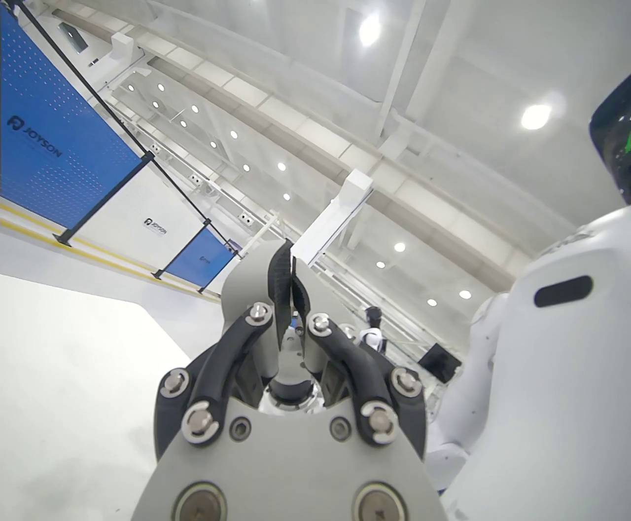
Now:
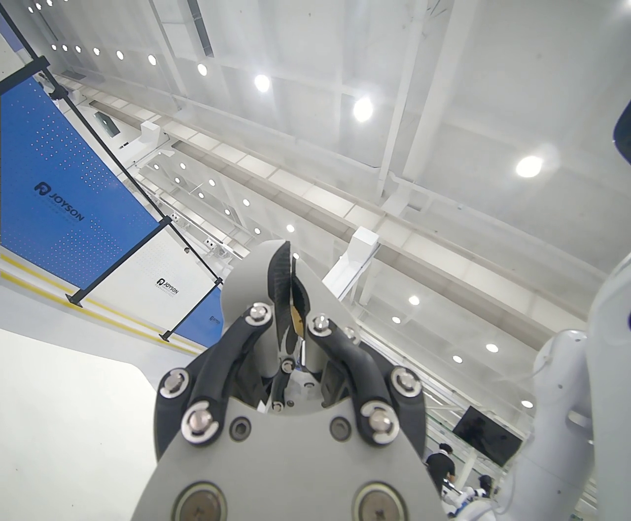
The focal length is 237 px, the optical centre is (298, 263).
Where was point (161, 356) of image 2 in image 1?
[155, 293]
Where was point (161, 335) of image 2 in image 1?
[153, 274]
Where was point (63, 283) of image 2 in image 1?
[48, 223]
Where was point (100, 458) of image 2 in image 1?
[121, 381]
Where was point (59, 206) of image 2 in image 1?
[35, 142]
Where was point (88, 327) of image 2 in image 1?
[81, 267]
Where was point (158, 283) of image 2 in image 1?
[146, 223]
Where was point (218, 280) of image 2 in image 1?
[206, 221]
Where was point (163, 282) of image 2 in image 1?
[151, 222]
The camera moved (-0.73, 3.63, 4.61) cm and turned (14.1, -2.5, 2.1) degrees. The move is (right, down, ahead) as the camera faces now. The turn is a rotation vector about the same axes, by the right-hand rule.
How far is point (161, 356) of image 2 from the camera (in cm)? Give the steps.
Same point in image 1: (155, 293)
Lens distortion: small
Without the rotation = (155, 293) rotated by (-14.1, 2.5, -2.1) degrees = (162, 359)
Disparity in y = 359 - 356 = 3 px, too small to triangulate
Depth ≈ 267.0 cm
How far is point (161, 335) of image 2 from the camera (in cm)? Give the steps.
Same point in image 1: (153, 274)
Lens distortion: small
Without the rotation = (153, 274) rotated by (-14.1, 2.5, -2.1) degrees = (162, 339)
Disparity in y = 339 - 335 = 4 px, too small to triangulate
Depth ≈ 322.5 cm
